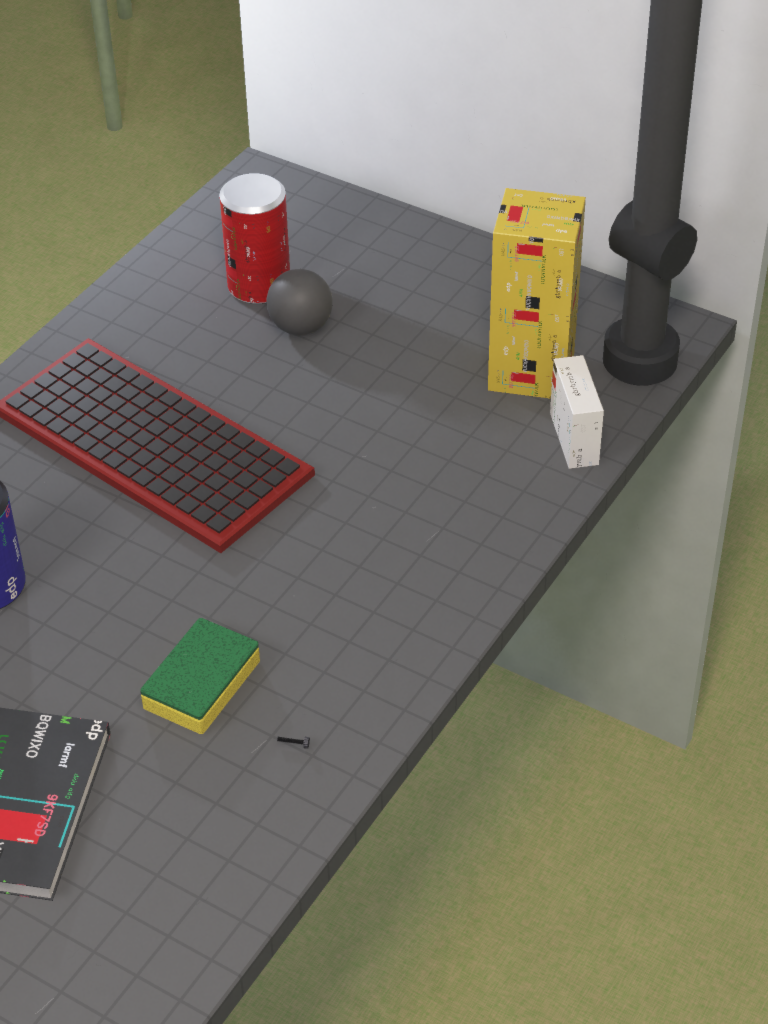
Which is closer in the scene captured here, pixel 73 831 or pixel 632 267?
pixel 73 831

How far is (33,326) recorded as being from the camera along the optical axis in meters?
3.117

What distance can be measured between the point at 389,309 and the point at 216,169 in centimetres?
150.1

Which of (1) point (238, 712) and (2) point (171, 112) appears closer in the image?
(1) point (238, 712)

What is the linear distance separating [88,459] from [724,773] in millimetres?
1035

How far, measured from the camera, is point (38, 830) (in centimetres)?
152.4

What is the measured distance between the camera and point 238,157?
219.1cm

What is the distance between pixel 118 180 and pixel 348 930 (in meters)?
1.583

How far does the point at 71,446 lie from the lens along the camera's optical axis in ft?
6.030

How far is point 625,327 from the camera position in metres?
1.887

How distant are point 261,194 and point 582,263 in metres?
0.364

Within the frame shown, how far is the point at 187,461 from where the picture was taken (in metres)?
1.817

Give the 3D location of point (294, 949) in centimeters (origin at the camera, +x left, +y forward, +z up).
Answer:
(10.6, 229.8, -51.8)

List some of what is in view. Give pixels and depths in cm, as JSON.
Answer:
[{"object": "keyboard", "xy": [155, 444], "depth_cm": 183.4}, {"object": "ball", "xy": [299, 302], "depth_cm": 192.2}]

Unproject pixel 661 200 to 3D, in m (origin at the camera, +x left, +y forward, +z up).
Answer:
(-0.252, 1.765, 0.283)

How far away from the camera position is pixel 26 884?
1488mm

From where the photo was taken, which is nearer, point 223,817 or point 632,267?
point 223,817

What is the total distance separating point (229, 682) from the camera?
162.0 centimetres
